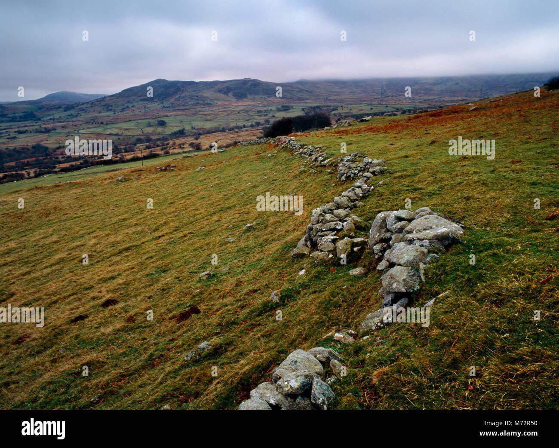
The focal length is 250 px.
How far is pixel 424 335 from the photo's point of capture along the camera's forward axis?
518 cm

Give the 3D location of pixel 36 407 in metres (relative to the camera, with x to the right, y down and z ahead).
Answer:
(-7.78, 5.89, 8.05)

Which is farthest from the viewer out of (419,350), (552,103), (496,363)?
(552,103)

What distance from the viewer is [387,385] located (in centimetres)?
446

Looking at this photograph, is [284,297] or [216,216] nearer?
[284,297]

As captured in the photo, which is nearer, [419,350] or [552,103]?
[419,350]

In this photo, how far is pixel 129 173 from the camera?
47.4 meters

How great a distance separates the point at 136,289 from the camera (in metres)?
13.6

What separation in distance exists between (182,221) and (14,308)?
1134cm

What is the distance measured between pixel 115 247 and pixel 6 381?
1145 cm

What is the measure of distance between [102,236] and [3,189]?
4881 cm

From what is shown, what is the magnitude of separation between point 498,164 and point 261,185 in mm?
18837

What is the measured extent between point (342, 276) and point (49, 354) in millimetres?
12350

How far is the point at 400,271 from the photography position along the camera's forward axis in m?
6.80

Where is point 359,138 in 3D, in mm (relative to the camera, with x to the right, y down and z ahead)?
(10574, -11316, 33312)

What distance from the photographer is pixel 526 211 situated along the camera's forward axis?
8758 millimetres

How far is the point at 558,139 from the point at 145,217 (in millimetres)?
32991

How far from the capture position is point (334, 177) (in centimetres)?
2058

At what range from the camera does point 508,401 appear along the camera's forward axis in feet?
11.5

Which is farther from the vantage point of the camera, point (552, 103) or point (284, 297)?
point (552, 103)

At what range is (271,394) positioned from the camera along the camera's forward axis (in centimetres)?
464

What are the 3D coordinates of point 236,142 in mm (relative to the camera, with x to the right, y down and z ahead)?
(-12163, -23166, 71438)

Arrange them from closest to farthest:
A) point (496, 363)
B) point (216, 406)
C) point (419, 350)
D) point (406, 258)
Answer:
point (496, 363) < point (419, 350) < point (216, 406) < point (406, 258)
